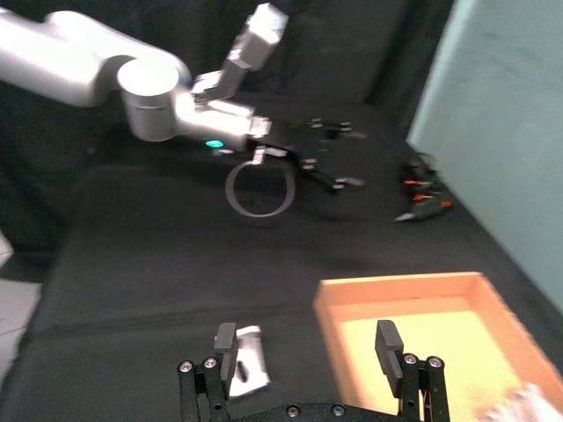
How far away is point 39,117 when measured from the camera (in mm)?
901

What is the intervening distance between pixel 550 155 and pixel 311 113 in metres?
0.509

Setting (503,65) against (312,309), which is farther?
(503,65)

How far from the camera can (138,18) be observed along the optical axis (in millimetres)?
748

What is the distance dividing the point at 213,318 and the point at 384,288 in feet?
0.622

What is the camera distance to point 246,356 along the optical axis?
31.5cm

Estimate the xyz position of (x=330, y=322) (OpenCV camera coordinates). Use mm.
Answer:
(49, 109, 342)

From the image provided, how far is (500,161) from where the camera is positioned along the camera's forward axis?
0.840 m

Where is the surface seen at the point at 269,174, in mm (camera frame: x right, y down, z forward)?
(-18, -60, 556)

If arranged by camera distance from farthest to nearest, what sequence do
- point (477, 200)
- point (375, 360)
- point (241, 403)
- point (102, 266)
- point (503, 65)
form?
point (477, 200)
point (503, 65)
point (102, 266)
point (375, 360)
point (241, 403)

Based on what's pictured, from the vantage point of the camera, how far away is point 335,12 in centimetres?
80.7

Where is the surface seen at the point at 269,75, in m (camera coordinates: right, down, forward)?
(-0.028, -0.343, 0.868)

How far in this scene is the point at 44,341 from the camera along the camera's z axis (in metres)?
0.306

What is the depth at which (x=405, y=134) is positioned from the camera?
3.653 ft

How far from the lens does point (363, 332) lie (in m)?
0.365

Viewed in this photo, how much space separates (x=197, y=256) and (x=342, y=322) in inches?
7.13

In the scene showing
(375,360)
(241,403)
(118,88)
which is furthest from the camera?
(118,88)

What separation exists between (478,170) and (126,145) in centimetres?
84.6

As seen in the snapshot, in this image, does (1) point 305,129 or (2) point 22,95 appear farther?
(2) point 22,95

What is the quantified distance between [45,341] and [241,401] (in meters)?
0.183

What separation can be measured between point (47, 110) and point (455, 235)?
0.997 meters

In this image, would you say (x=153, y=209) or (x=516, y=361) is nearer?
(x=516, y=361)

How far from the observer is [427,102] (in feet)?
3.507
